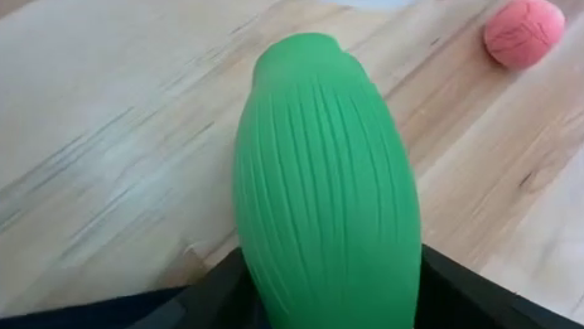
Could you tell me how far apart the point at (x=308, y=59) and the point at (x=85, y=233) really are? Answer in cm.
Approximately 8.5 cm.
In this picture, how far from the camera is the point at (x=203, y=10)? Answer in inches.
Approximately 5.9 in.
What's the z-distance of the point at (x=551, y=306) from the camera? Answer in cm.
Approximately 16.5 cm.
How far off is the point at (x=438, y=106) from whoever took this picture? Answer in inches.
Approximately 6.7 in.
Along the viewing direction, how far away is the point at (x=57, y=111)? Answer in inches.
Approximately 5.1 in.
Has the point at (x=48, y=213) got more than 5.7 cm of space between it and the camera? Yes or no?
Yes.
